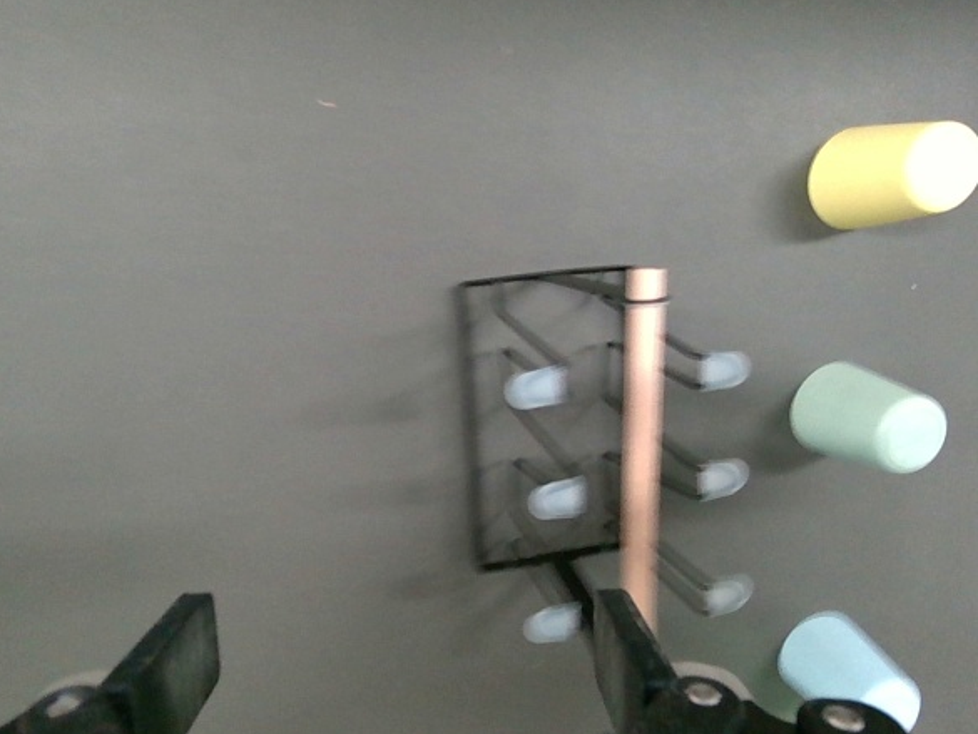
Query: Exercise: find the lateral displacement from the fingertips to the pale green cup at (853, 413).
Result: Right by 31 centimeters.
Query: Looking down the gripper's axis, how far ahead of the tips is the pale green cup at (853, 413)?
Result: 31 centimeters.
